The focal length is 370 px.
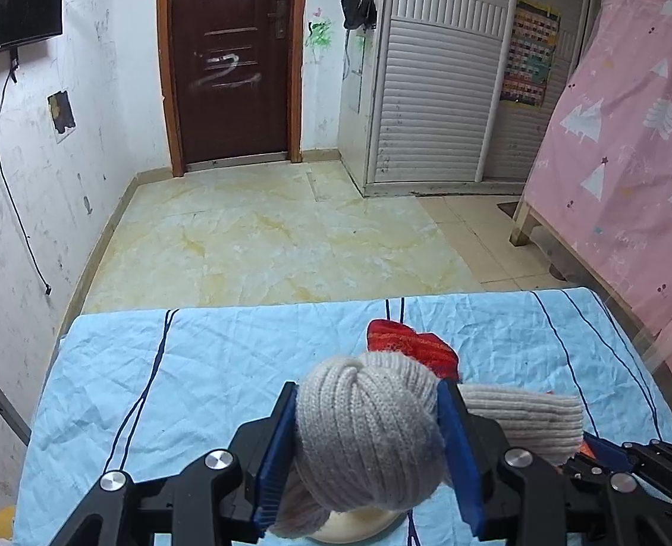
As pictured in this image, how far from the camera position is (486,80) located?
68.22 inches

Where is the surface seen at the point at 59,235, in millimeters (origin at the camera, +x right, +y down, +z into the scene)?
(-1170, -180, 1214)

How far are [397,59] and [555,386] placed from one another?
1.783m

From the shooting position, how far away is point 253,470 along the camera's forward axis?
0.074 m

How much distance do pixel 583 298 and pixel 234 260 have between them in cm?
146.5

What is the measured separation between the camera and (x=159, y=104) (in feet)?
6.569

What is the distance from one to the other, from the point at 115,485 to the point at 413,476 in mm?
80

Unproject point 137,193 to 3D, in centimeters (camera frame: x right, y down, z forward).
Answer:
(-133.6, -54.8, 216.0)

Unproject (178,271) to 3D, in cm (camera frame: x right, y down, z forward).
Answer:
(-71.7, -1.6, 155.0)

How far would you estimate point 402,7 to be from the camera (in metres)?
1.418

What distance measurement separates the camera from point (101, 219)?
5.501 feet

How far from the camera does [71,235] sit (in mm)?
1323

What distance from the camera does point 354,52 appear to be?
180.6 centimetres

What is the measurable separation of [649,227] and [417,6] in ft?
4.746

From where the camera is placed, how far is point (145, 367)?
10.65 inches

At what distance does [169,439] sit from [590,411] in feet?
1.117

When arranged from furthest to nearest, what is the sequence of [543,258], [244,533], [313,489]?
[543,258] → [313,489] → [244,533]

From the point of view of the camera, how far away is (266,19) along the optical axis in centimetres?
187.2

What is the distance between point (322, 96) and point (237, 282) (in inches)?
57.20

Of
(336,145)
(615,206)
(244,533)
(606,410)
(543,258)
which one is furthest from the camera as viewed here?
(336,145)

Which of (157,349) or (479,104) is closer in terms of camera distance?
(157,349)

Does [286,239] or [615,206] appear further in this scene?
[286,239]
